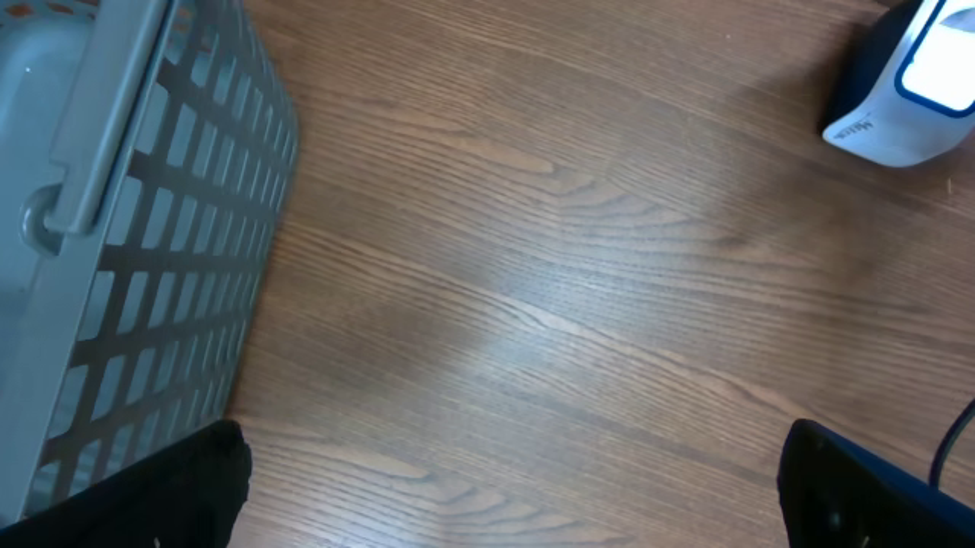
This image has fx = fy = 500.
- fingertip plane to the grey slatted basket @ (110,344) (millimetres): 91
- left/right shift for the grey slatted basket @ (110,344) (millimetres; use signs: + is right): -150
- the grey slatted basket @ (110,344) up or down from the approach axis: down
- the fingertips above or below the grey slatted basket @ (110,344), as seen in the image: below
